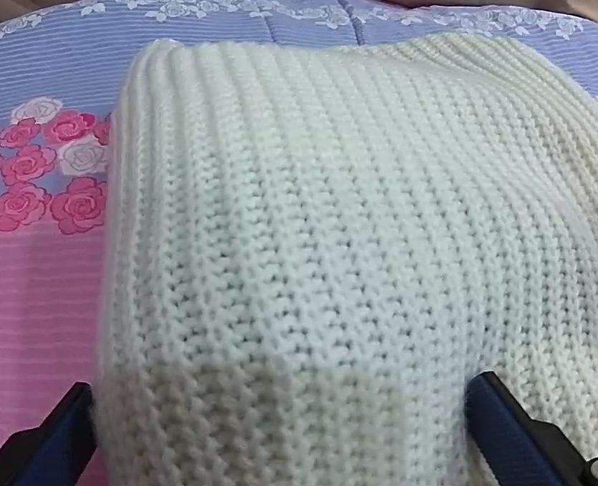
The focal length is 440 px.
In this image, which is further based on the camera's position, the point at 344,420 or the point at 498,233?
the point at 498,233

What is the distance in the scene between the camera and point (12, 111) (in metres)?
0.233

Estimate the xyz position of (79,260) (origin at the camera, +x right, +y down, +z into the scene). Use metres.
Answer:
(-0.089, 0.007, 0.163)

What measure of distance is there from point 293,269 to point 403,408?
42 millimetres

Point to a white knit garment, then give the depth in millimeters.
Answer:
(353, 253), 110 millimeters

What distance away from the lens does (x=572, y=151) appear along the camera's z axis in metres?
0.161

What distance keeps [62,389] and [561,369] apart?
0.161m

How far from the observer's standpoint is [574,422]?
0.338 feet

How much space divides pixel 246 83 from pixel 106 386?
0.348 ft

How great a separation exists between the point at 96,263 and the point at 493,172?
153mm

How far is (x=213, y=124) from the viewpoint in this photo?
129mm

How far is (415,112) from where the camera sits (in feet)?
0.502

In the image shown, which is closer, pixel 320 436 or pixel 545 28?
pixel 320 436

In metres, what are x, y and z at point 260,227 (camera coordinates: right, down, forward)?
(-0.009, -0.004, 0.108)

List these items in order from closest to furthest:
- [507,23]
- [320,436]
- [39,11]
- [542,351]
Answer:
1. [320,436]
2. [542,351]
3. [39,11]
4. [507,23]

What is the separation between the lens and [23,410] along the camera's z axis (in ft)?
0.390

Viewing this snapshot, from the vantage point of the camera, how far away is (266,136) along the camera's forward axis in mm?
127

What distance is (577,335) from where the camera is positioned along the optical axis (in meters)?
0.120
